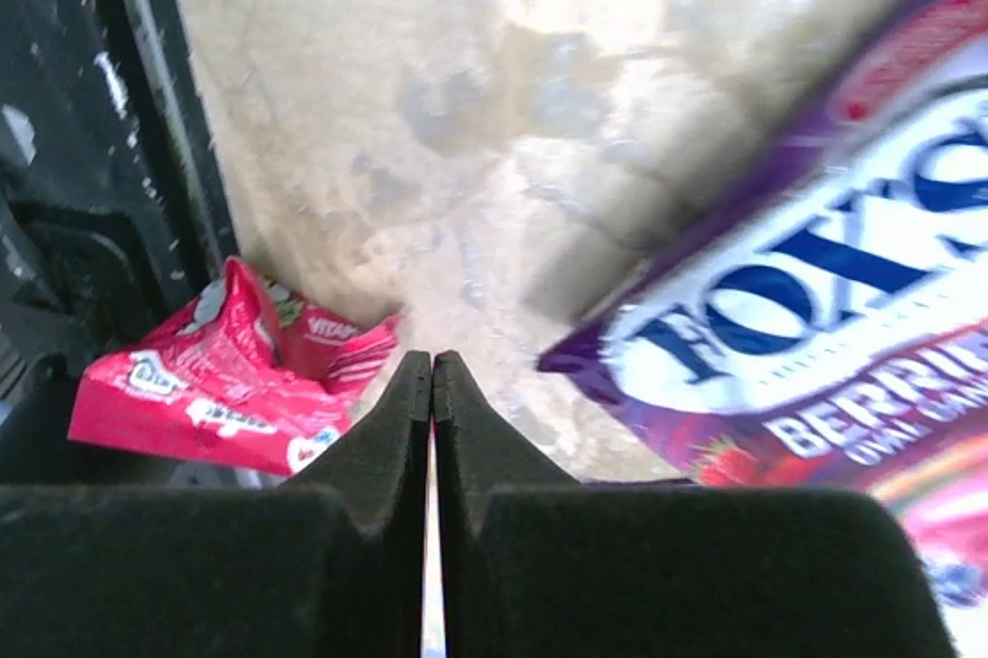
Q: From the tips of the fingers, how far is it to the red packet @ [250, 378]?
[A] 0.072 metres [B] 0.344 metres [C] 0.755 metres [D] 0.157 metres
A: A
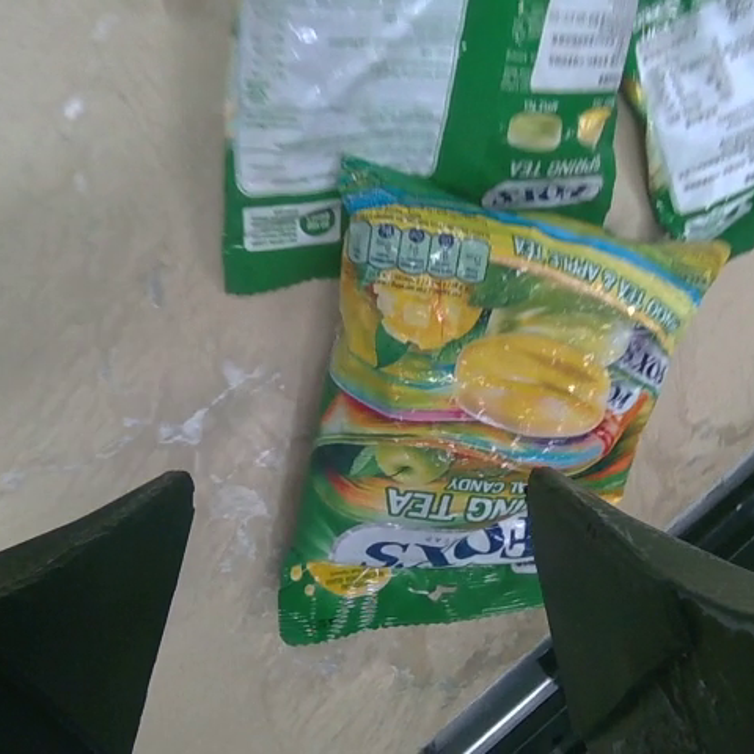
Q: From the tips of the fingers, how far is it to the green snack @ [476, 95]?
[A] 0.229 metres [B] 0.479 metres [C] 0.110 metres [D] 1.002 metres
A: C
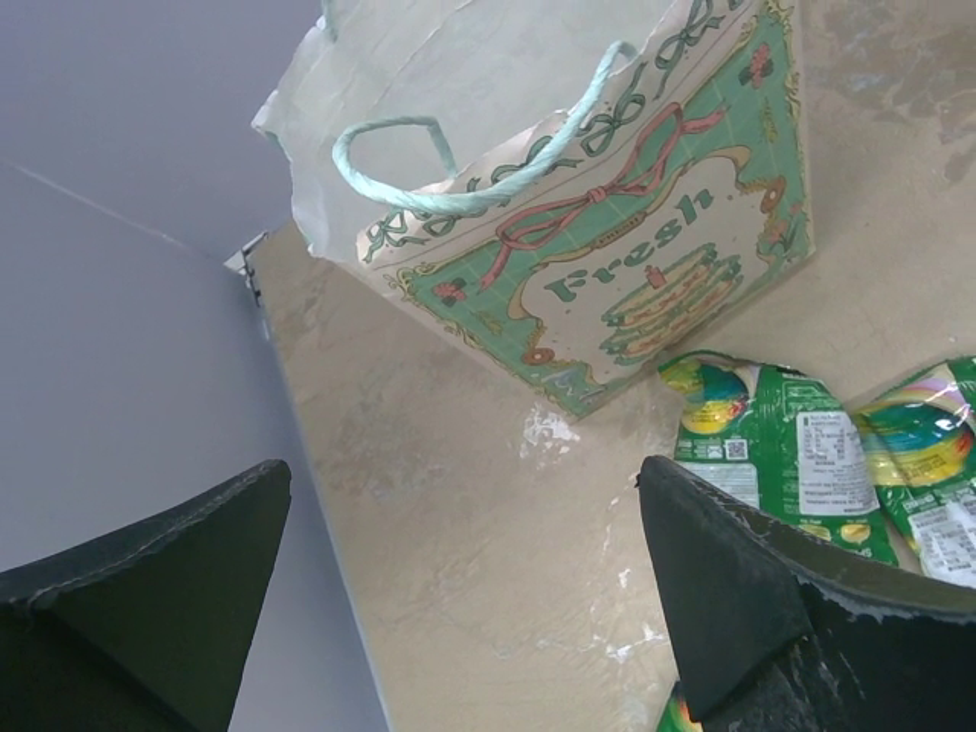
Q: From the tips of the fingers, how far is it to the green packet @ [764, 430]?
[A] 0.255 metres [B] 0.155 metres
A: A
